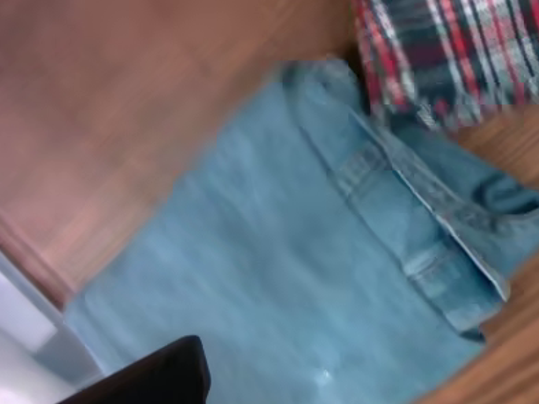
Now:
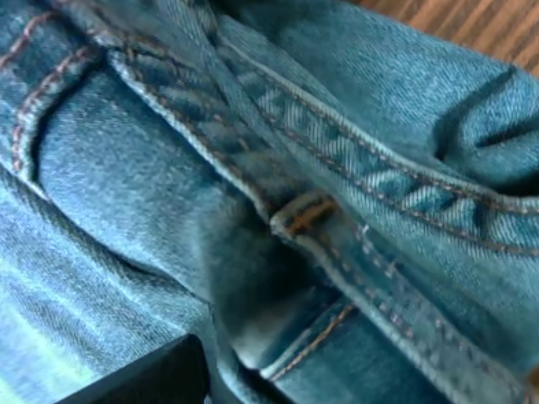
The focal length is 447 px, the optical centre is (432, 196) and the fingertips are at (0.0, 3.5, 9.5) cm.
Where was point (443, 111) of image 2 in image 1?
[477, 185]
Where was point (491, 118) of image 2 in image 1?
[496, 190]
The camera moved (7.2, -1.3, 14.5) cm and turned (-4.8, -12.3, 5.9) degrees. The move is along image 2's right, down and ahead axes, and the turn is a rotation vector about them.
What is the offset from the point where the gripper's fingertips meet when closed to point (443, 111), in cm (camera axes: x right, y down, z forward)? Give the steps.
Match in image 1: (477, 185)
Lens distortion: small
Without the rotation = (477, 185) rotated by (4.8, 12.3, -5.9) degrees = (575, 136)
Disparity in x = 575 − 443 = 132 px
Pixels from centre = 575 − 432 = 143 px
Depth = (focal length × move right − pixels from centre × move ahead) ÷ disparity = (447 × 7.2 − 143 × 14.5) ÷ 132 = (3218.4 − 2073.5) ÷ 132 = 1144.9 ÷ 132 = 8.7 cm
Right of the camera = (x − centre x) × depth ÷ focal length = (443 − 432) × 8.7 ÷ 447 = 0.2 cm
Down from the camera = (y − centre y) × depth ÷ focal length = (111 − 196) × 8.7 ÷ 447 = -1.7 cm
Offset = (right, down, depth) − fingertips = (0.2, -1.7, 8.7) − (0.0, 3.5, 9.5) = (0.2, -5.2, -0.8) cm
Between the fingers? no
